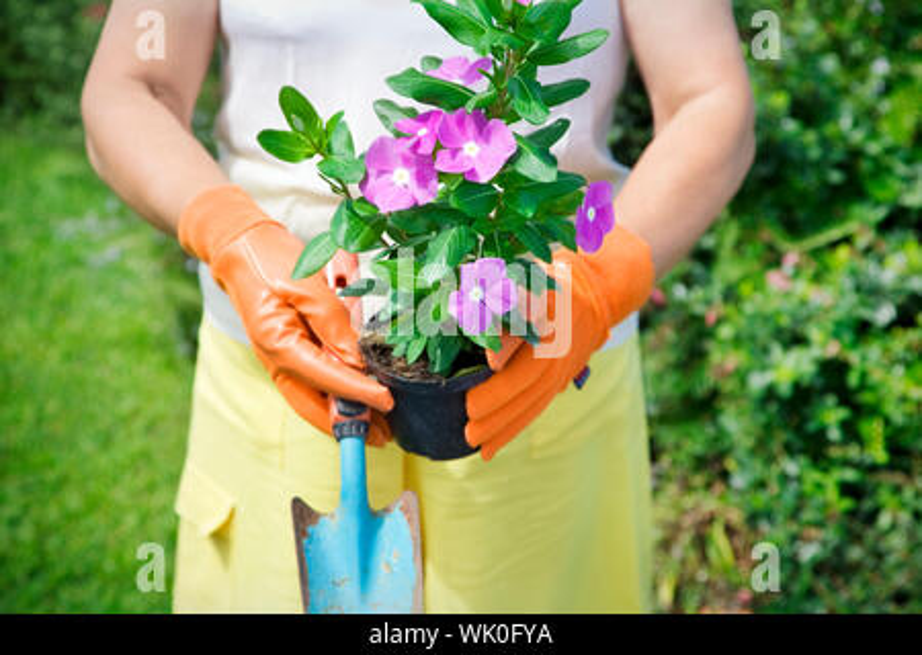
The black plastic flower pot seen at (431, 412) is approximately 4.0 inches in width.
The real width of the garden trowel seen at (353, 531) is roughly 3.9 inches.
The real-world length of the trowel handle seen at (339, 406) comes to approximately 5.7 inches.
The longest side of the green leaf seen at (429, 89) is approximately 2.2 inches.
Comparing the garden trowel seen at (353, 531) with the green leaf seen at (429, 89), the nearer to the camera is the green leaf.
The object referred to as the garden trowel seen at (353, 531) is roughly 11.3 inches long.
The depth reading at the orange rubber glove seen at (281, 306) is 43.6 inches.
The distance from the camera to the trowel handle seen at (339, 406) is 42.6 inches.
